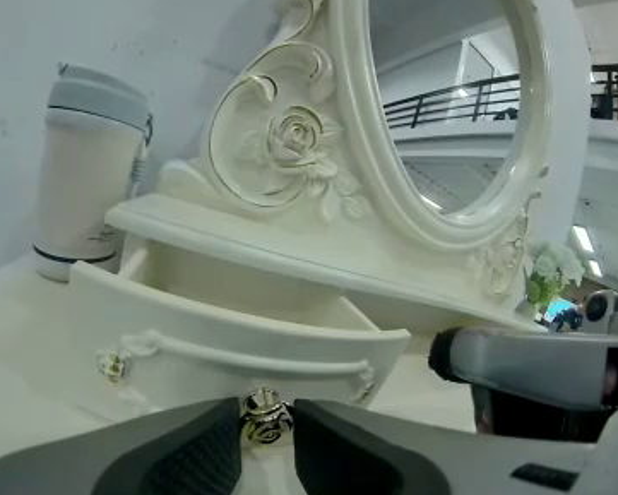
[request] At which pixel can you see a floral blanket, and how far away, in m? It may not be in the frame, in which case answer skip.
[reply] skip
[request] Tell me how far into the scene pixel column 403, row 43 sits, measured from the camera. [m] Just the number.
[reply] 3.872
[request] Compute the depth difference, pixel column 411, row 197 minus pixel column 288, row 422. [m] Just the number.
[reply] 0.243
